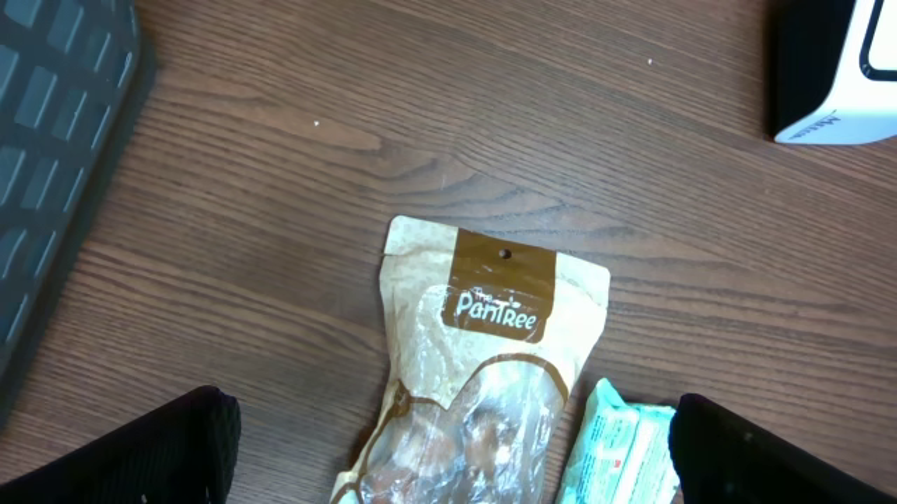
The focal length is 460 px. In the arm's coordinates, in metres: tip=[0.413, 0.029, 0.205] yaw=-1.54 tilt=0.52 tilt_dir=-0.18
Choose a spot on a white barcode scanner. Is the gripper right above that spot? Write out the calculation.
White barcode scanner: at (836, 34)
Where the gripper would land: (411, 323)
Gap right in the image ~ 0.253 m
Gap up in the image ~ 0.179 m
Image right, in the arm's axes = (cos(yaw), sin(yaw)) = (cos(-1.54), sin(-1.54)) = (0.031, -1.000)
Image up, in the arm's axes = (-sin(yaw), cos(yaw)) = (1.000, 0.031)
Move = gap right * image right + gap up * image up = 0.253 * (0.031, -1.000) + 0.179 * (1.000, 0.031) = (0.187, -0.247) m
New position = tip + move = (0.413, 0.029) + (0.187, -0.247) = (0.600, -0.218) m
Length of the move = sqrt(0.187**2 + (-0.247)**2) = 0.310 m
Lined up (within 0.02 m)? 0.310 >= 0.02, so no
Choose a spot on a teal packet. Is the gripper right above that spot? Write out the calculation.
Teal packet: at (621, 473)
Where the gripper would land: (411, 323)
Gap right in the image ~ 0.135 m
Gap up in the image ~ -0.096 m
Image right, in the arm's axes = (cos(yaw), sin(yaw)) = (cos(-1.54), sin(-1.54)) = (0.031, -1.000)
Image up, in the arm's axes = (-sin(yaw), cos(yaw)) = (1.000, 0.031)
Move = gap right * image right + gap up * image up = 0.135 * (0.031, -1.000) + (-0.096) * (1.000, 0.031) = (-0.092, -0.138) m
New position = tip + move = (0.413, 0.029) + (-0.092, -0.138) = (0.321, -0.109) m
Length of the move = sqrt((-0.092)**2 + (-0.138)**2) = 0.166 m
Lined up (within 0.02 m)? 0.166 >= 0.02, so no
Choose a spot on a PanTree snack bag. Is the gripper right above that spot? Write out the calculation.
PanTree snack bag: at (496, 301)
Where the gripper would land: (411, 323)
Gap right in the image ~ 0.052 m
Gap up in the image ~ 0.013 m
Image right, in the arm's axes = (cos(yaw), sin(yaw)) = (cos(-1.54), sin(-1.54)) = (0.031, -1.000)
Image up, in the arm's axes = (-sin(yaw), cos(yaw)) = (1.000, 0.031)
Move = gap right * image right + gap up * image up = 0.052 * (0.031, -1.000) + 0.013 * (1.000, 0.031) = (0.015, -0.052) m
New position = tip + move = (0.413, 0.029) + (0.015, -0.052) = (0.428, -0.023) m
Length of the move = sqrt(0.015**2 + (-0.052)**2) = 0.054 m
Lined up (within 0.02 m)? 0.054 >= 0.02, so no
